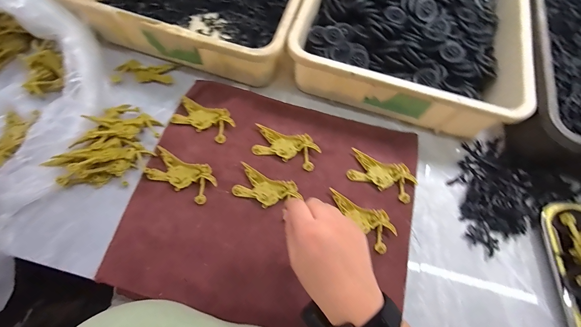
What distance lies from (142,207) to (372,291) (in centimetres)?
32.4

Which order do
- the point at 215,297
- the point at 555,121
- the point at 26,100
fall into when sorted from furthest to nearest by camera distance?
the point at 26,100
the point at 555,121
the point at 215,297

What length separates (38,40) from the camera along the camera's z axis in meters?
0.43

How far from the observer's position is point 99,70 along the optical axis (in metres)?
0.42

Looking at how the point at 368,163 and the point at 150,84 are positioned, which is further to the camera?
the point at 150,84

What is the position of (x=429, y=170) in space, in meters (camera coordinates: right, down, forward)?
(0.225, 0.011, 0.435)

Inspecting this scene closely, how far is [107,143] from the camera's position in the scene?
1.303 feet

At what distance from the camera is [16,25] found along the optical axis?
46.3 cm

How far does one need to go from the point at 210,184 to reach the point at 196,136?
8.8 centimetres

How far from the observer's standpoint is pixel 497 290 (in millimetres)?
369

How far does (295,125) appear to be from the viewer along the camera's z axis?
450 mm

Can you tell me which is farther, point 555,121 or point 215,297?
point 555,121

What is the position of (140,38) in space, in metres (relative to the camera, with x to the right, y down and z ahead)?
(-0.254, -0.212, 0.455)

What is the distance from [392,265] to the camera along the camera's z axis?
37.1 cm

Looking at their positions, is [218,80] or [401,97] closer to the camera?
[401,97]

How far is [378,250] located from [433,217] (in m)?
0.11

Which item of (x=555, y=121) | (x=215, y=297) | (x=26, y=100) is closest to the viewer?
(x=215, y=297)

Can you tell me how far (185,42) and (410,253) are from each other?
45.2cm

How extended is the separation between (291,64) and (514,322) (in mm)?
497

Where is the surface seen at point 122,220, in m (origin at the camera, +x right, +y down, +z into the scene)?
(-0.237, 0.080, 0.379)

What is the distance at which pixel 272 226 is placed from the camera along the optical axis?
1.243 ft

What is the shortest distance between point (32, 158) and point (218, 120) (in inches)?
10.23

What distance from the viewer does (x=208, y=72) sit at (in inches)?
18.66
